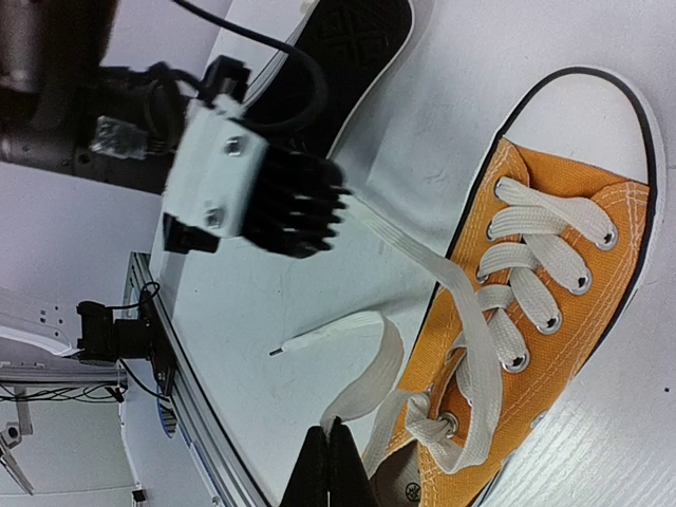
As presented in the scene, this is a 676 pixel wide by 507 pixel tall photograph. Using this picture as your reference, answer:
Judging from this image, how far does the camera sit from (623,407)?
112 millimetres

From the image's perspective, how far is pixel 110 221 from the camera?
577 mm

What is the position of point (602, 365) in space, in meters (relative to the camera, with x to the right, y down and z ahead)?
(0.118, 0.049, 0.123)

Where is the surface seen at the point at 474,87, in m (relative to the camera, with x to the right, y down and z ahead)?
(0.082, -0.095, 0.182)

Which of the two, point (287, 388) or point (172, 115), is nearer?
point (172, 115)

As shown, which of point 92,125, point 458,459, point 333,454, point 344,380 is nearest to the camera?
point 333,454

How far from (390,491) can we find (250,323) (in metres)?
0.205

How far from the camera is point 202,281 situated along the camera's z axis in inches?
16.90

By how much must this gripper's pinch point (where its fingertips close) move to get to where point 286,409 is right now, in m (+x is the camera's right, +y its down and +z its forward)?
(-0.039, 0.078, 0.189)

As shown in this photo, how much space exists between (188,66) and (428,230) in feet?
1.754

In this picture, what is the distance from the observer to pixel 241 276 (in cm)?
35.4

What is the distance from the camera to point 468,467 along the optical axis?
0.350 feet

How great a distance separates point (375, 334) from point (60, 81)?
0.215 m

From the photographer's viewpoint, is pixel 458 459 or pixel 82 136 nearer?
pixel 458 459

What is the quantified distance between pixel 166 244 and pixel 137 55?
49.0 centimetres

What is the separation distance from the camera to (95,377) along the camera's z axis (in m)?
0.659

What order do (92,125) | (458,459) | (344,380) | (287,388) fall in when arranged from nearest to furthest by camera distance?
(458,459), (92,125), (344,380), (287,388)

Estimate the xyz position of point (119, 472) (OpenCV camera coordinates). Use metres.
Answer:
(-1.036, 1.074, 1.361)

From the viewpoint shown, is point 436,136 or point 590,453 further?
point 436,136

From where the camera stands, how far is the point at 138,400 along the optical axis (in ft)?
2.067

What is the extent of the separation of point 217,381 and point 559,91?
1.330ft

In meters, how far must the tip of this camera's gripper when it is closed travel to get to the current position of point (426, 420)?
0.034

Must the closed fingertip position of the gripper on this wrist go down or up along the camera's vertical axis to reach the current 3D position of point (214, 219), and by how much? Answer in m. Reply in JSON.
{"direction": "up", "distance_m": 0.063}

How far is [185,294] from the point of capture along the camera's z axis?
1.550 feet

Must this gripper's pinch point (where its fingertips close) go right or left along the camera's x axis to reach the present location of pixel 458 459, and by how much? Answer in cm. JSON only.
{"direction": "right", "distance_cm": 3.9}

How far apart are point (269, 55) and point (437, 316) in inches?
13.61

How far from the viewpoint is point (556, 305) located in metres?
0.099
